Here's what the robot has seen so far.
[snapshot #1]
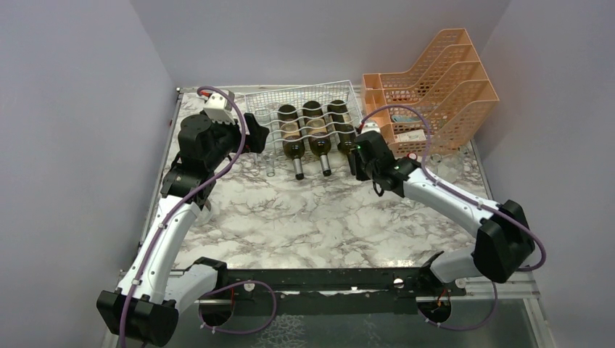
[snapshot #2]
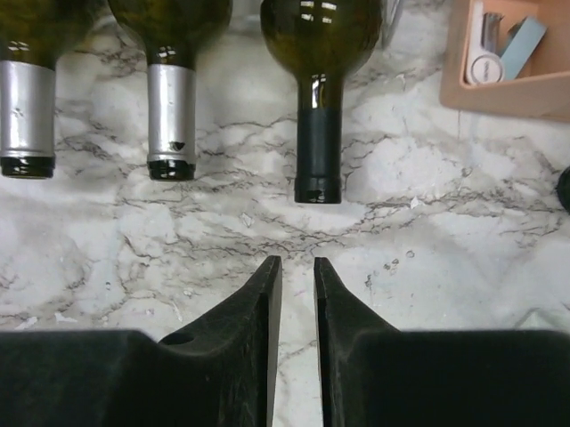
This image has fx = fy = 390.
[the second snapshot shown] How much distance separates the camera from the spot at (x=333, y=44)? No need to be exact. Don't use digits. nine inches
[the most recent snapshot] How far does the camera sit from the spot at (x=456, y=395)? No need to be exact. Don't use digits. one inch
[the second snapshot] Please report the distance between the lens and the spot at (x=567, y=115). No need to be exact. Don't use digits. ten inches
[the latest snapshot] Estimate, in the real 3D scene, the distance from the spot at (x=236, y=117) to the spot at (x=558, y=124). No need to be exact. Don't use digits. nine inches
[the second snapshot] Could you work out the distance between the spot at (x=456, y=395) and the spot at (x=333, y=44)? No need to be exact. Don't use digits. nine inches
